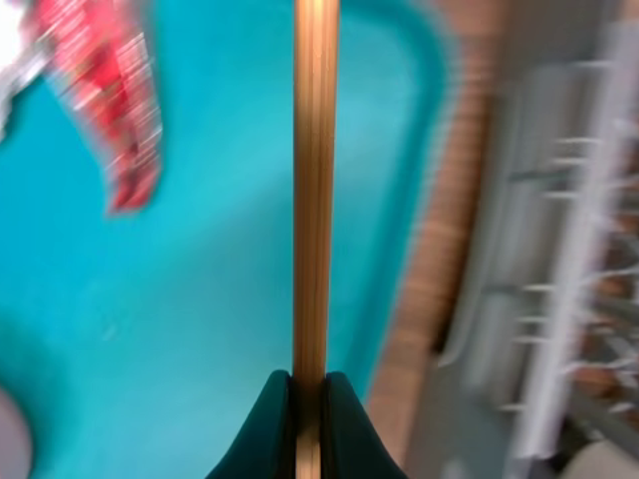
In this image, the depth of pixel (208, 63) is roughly 23.7 centimetres.
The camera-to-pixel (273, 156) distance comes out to 24.4 centimetres.
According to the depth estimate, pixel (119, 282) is 24.8 centimetres from the camera.
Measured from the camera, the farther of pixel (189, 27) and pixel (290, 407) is pixel (189, 27).
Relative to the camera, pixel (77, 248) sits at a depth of 24.5 centimetres.
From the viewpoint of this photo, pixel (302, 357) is 8.6 centimetres away.
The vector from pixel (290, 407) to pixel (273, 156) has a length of 18.4 centimetres.
